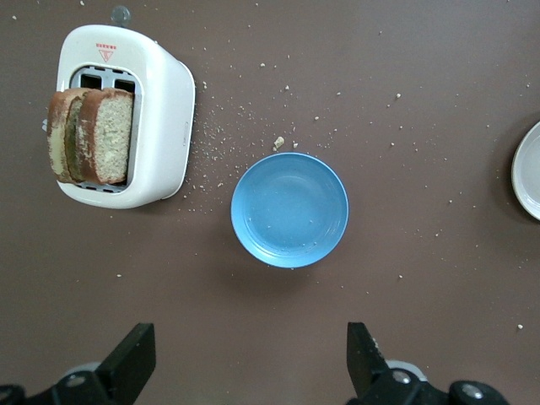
Query: Looking at the blue plate, how wide is it, in inches?
Result: Something like 7.7 in.
Query: Between the blue plate and the slice at x=104, y=124, what's closest to the camera?
Result: Should be the slice.
